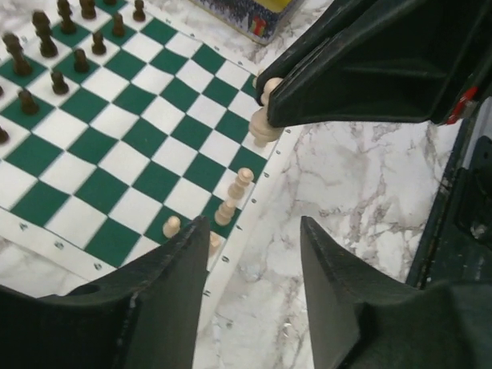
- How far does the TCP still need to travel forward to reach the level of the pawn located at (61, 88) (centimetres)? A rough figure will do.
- Approx. 23 cm.
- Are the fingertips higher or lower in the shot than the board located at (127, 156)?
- The fingertips are lower in the shot.
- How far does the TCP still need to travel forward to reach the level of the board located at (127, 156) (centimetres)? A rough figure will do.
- Approx. 17 cm.
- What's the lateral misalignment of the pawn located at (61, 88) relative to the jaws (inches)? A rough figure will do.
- Approximately 8 in left.
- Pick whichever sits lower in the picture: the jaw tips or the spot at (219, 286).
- The spot at (219, 286) is lower in the picture.
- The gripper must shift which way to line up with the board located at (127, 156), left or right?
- That's left.
